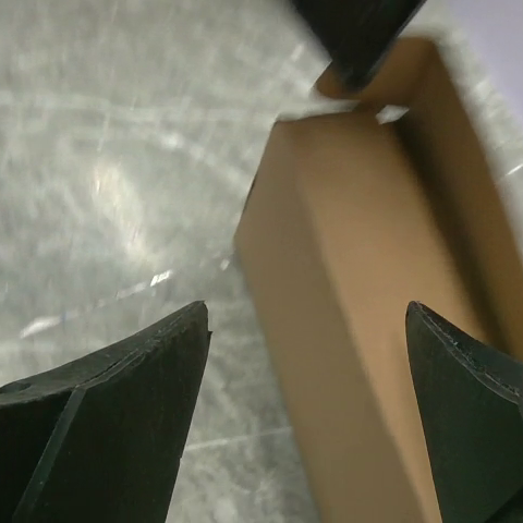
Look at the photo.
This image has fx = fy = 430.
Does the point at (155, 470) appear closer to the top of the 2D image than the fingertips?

no

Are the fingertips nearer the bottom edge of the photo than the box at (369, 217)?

yes

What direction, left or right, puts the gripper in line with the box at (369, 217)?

right

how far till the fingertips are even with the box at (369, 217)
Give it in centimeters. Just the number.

6.7

